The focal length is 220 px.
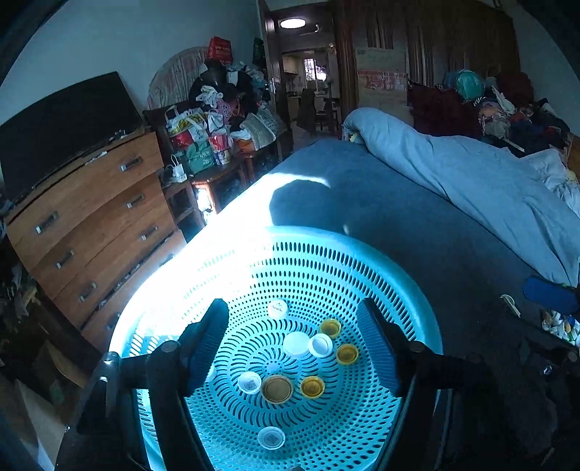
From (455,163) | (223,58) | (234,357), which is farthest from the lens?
(223,58)

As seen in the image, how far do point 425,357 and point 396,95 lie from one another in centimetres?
178.6

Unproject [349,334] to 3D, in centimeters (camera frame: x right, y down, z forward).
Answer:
(8.5, 12.6, 28.8)

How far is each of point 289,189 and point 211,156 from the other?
88.2cm

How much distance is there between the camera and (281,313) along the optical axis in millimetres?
321

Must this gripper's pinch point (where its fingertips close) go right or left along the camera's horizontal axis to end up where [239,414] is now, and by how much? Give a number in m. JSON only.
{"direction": "left", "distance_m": 0.062}

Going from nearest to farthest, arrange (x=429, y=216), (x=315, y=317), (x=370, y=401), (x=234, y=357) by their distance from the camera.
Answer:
(x=370, y=401) → (x=234, y=357) → (x=315, y=317) → (x=429, y=216)

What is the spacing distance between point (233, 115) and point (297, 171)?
105.3cm

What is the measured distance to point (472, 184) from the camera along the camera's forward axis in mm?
571

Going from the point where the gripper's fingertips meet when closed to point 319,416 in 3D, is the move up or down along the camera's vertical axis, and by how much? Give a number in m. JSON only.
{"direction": "down", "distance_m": 0.166}

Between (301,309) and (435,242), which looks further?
(435,242)

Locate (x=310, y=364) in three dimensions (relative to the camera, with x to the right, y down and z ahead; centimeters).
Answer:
(2.7, 15.5, 26.1)

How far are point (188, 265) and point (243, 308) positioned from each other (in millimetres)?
110

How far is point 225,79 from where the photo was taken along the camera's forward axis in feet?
4.16

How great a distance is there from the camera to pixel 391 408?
0.17 m

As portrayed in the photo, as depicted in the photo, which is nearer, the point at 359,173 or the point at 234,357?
the point at 234,357

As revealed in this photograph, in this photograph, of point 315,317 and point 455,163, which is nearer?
point 315,317

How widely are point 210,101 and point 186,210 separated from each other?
2.627 feet

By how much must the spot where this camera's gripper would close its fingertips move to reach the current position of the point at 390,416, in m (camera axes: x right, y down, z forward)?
(0.103, 0.140, 0.028)

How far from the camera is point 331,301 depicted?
32.1 cm

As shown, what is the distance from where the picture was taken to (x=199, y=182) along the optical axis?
3.864ft

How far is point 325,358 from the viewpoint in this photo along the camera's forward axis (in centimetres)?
26.5

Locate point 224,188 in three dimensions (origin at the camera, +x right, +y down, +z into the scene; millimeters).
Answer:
(-416, -363, 1360)

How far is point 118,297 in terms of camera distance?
77.7 cm

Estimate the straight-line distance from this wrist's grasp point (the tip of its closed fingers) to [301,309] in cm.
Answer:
21.6

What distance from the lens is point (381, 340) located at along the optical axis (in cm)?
8.1

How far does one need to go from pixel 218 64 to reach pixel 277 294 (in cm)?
174.1
